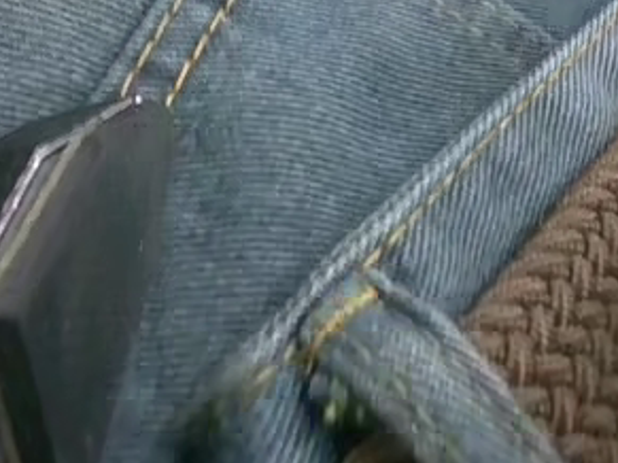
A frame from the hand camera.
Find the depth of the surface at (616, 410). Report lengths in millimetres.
88 mm

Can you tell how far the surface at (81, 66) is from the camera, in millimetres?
100 mm

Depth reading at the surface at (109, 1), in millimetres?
105 mm

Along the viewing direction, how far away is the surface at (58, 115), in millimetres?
79 mm

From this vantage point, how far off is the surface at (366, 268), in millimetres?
91 mm

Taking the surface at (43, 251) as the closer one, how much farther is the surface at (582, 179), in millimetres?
38 mm

